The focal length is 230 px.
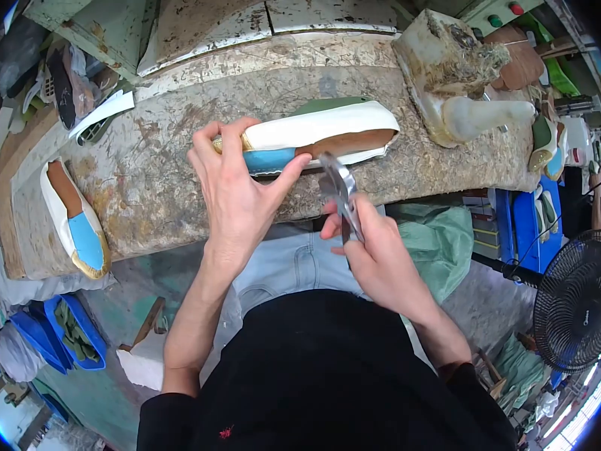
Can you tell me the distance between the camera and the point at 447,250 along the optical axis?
768 mm

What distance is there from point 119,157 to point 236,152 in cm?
23.5

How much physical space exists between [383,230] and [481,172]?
1.018ft

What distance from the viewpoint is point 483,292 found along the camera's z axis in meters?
1.25

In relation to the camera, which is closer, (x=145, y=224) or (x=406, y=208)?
(x=145, y=224)

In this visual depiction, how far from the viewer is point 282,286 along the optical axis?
0.47m

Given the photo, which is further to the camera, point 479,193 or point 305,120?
point 479,193

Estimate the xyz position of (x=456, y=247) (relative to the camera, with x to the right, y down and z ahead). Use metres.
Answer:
(0.593, 0.081, 0.731)

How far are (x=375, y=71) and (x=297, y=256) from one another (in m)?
0.39

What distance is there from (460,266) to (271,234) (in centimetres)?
80.5

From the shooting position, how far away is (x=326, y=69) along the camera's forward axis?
0.29 m

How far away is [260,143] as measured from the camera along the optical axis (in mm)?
228

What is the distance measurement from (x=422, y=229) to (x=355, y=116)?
0.69m

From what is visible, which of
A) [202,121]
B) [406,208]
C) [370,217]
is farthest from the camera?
[406,208]

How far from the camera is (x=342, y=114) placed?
0.23 metres

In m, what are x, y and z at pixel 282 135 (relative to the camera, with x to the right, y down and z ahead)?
(-0.018, -0.092, 0.225)

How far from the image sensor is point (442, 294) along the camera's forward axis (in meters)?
0.70

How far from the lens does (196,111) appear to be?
28.2 centimetres

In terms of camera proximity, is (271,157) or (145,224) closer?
(271,157)

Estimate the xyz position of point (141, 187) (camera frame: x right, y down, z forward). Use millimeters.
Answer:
(-241, -59, 290)

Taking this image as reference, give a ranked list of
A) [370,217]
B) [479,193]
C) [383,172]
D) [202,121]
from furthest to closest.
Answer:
1. [479,193]
2. [383,172]
3. [202,121]
4. [370,217]

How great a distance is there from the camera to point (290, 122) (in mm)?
226

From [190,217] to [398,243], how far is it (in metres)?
0.27
